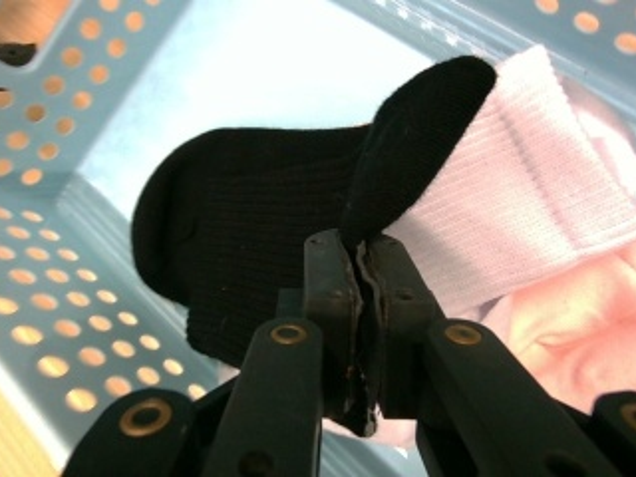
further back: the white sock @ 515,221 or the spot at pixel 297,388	The white sock @ 515,221
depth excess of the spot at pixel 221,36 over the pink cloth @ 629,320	7.1cm
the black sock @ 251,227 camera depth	15.9cm
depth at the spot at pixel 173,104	21.5cm
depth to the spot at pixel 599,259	14.6cm
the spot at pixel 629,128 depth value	15.4cm
